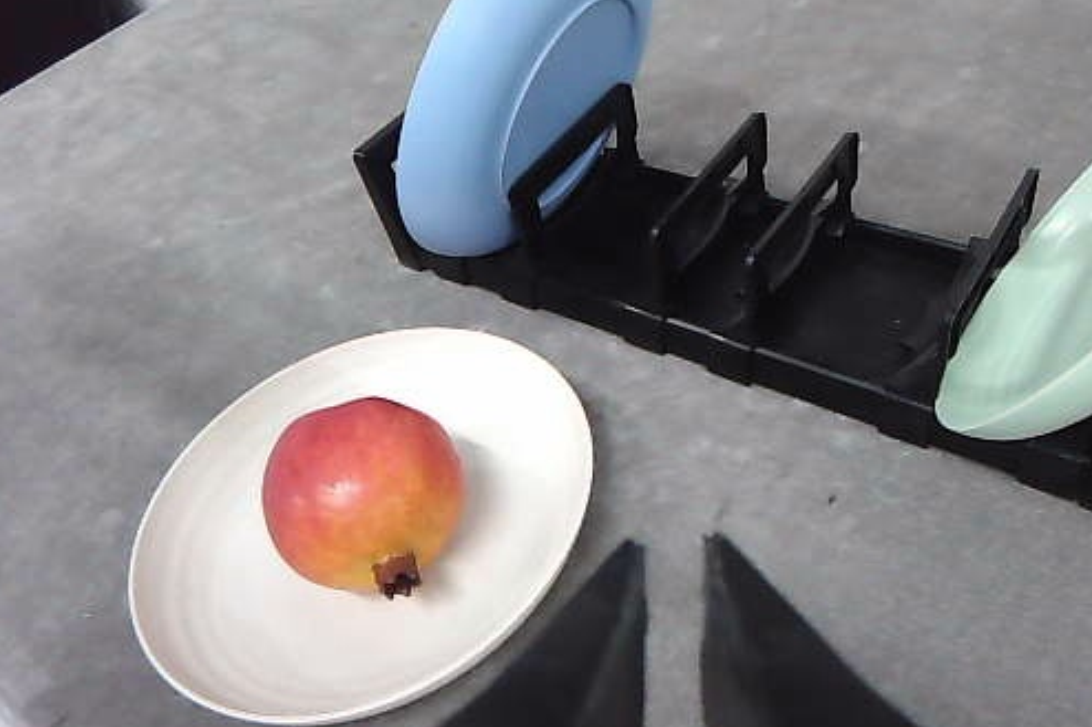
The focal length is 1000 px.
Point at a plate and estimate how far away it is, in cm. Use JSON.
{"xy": [257, 644], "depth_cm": 41.2}
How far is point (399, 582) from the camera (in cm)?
39.6
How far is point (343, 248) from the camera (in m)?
0.610
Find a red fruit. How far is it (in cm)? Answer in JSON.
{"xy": [365, 489], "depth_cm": 38.5}
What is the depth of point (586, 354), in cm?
51.7
